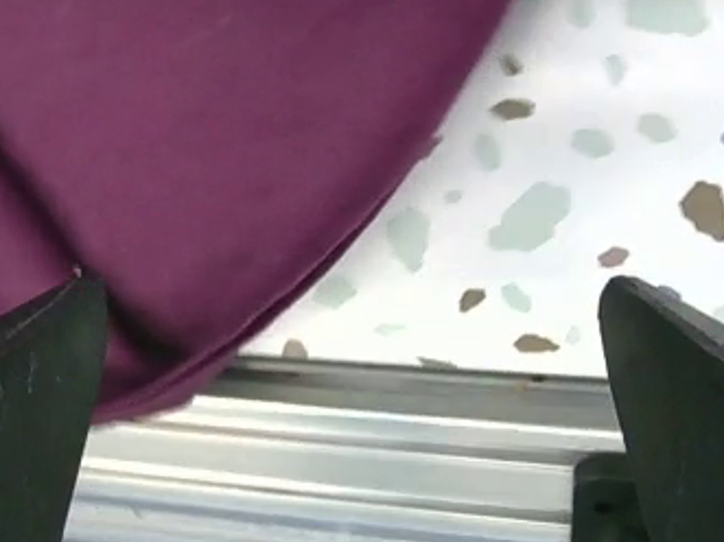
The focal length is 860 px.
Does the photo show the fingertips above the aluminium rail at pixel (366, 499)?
yes
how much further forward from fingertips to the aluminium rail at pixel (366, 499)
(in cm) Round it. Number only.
3
